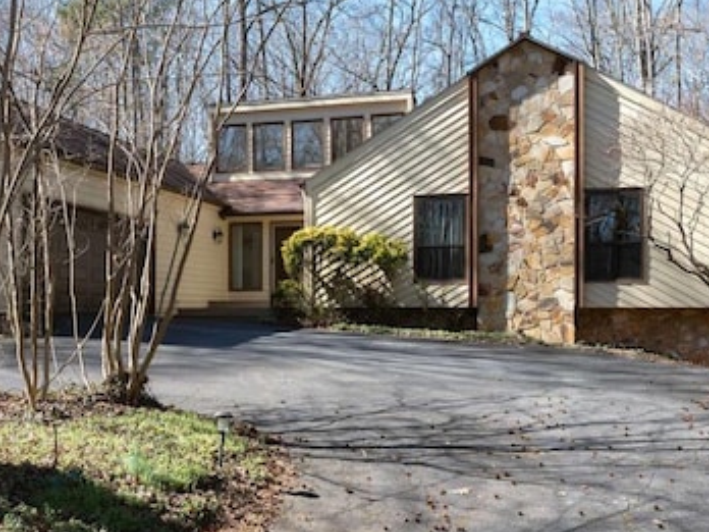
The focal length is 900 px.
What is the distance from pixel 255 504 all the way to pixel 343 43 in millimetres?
24045

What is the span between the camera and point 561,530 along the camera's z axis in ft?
17.6

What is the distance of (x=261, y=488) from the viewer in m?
5.99

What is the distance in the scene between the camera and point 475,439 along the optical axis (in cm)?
755

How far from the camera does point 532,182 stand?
16213 mm

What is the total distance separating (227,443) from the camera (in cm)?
670

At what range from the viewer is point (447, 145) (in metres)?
16.7

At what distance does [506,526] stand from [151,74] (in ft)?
16.3

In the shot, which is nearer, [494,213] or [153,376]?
[153,376]

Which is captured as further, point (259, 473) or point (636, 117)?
point (636, 117)

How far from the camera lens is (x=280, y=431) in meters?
7.67

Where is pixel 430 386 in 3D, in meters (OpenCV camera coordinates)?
(0.82, 1.30, 9.93)

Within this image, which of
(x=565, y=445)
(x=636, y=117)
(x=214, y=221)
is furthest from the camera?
(x=214, y=221)

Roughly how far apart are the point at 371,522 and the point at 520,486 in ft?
4.10

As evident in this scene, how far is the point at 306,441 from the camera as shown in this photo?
7359 mm

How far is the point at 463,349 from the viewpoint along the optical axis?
13481 mm

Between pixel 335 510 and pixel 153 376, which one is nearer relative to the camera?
pixel 335 510

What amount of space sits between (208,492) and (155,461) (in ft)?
1.50

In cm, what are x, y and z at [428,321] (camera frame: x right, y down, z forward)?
(134, 100, 1672)

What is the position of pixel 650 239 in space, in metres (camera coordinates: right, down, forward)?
(4.90, -0.46, 15.40)

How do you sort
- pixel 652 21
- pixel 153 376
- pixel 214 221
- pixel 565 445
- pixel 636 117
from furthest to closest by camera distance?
pixel 652 21, pixel 214 221, pixel 636 117, pixel 153 376, pixel 565 445

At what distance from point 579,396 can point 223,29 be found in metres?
5.18

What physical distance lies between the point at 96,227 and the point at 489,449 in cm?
1080
